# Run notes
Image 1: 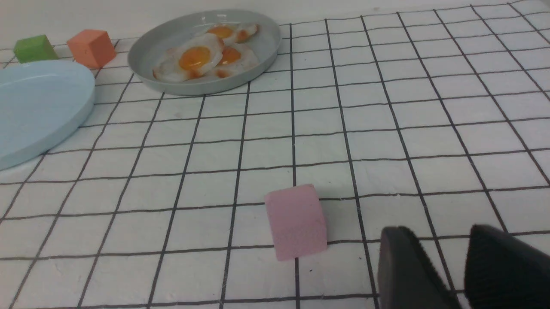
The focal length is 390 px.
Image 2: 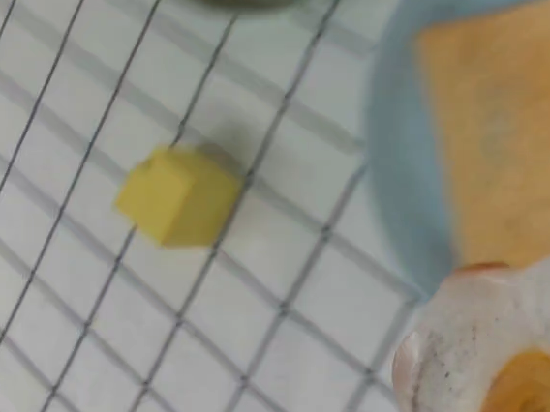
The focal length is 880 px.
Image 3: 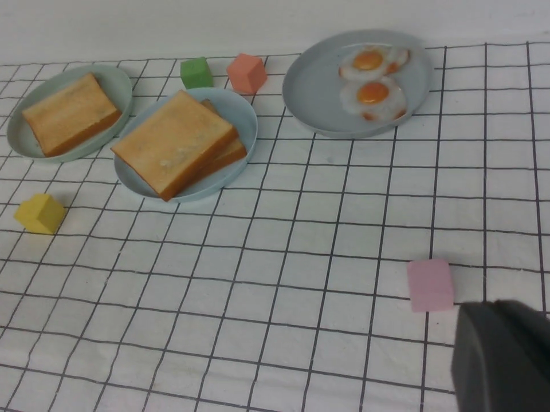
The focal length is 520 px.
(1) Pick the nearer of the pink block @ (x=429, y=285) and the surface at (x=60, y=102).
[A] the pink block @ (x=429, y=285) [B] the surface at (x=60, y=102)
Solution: [A]
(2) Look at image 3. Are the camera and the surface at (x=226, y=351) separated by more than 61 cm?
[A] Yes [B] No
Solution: [B]
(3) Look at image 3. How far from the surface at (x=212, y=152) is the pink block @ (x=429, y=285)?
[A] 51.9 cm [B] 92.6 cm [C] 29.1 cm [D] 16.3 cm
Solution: [C]
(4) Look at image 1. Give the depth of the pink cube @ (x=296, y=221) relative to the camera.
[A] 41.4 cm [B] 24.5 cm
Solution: [B]
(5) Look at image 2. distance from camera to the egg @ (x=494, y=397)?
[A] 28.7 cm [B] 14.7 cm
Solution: [B]
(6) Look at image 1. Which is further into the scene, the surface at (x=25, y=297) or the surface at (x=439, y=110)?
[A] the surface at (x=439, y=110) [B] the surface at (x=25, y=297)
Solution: [A]
